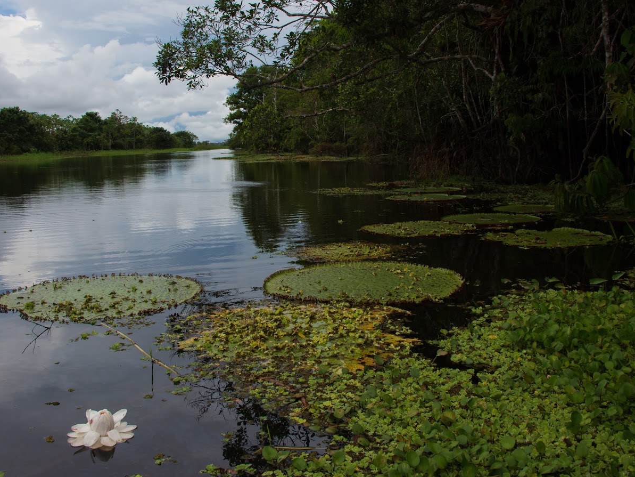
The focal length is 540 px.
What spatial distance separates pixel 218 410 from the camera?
409 centimetres

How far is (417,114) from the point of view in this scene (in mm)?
22643

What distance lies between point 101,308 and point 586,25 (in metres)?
11.0

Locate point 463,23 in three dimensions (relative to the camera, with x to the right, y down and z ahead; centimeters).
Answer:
(385, -566, 1427)

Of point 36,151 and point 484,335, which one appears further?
point 36,151

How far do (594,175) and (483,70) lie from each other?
36.7 ft

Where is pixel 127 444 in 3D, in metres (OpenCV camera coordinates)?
(-1.30, 1.41, 3.70)

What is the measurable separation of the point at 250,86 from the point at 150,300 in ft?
26.3

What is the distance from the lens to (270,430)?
3.78 meters

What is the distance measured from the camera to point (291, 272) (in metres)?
7.77

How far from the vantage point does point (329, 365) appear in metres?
4.64

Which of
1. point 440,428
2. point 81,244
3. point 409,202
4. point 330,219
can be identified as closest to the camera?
point 440,428

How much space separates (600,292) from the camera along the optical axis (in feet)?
18.1

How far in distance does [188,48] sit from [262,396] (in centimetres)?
1048

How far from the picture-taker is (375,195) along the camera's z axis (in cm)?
1756

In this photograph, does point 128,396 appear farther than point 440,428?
Yes

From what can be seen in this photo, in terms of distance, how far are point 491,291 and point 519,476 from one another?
4.04 meters

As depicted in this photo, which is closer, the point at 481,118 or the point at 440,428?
the point at 440,428

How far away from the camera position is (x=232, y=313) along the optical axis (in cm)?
608

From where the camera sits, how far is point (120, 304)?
21.3 ft

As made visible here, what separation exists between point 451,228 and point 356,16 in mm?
4906

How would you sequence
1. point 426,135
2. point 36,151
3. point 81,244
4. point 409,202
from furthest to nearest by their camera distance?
point 36,151 > point 426,135 > point 409,202 > point 81,244

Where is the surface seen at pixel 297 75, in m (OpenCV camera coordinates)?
(-0.55, -4.44, 14.73)
